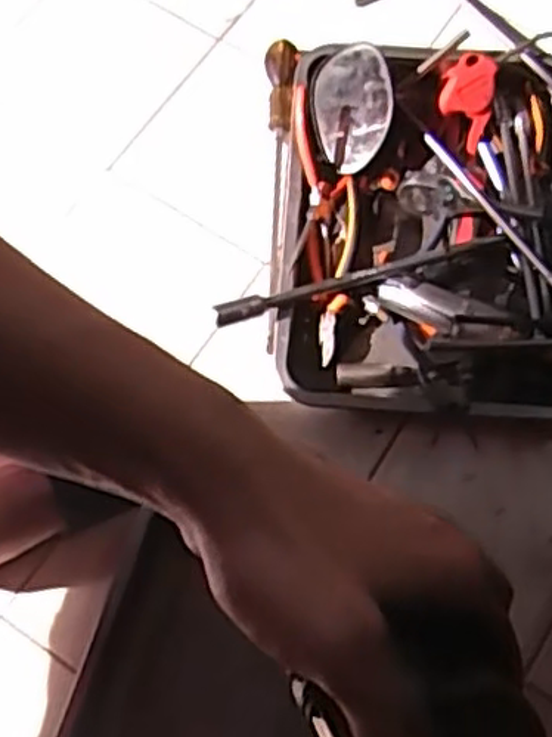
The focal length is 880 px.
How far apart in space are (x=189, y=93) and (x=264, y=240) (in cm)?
21.1

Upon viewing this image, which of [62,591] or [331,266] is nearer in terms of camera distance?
[62,591]

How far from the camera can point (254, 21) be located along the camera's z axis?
3.269 feet

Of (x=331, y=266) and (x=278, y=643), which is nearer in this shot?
(x=278, y=643)

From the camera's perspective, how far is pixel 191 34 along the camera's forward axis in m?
0.999

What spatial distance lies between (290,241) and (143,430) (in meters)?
0.622

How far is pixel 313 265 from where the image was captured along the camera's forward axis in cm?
86.4

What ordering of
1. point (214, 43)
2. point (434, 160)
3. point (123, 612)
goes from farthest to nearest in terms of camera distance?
point (214, 43) > point (434, 160) > point (123, 612)

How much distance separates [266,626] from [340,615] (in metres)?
0.021

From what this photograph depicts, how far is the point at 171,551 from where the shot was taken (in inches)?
30.10

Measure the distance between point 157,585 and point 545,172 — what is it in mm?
559

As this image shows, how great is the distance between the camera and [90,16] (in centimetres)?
102.2

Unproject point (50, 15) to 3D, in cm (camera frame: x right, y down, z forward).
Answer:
(-26.5, -41.6, 103.8)

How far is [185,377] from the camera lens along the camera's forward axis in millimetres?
273

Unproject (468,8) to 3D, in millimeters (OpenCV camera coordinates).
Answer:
(220, -413, 983)

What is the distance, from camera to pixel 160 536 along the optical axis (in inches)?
30.24

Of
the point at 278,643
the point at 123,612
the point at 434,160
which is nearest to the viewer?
the point at 278,643

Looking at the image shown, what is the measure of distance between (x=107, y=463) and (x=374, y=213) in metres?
0.678

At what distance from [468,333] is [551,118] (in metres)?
0.301

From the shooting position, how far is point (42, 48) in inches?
40.23

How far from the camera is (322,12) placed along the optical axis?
0.999 m

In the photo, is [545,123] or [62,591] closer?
[62,591]

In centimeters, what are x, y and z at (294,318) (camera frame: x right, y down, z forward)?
(1.8, -4.8, 83.2)
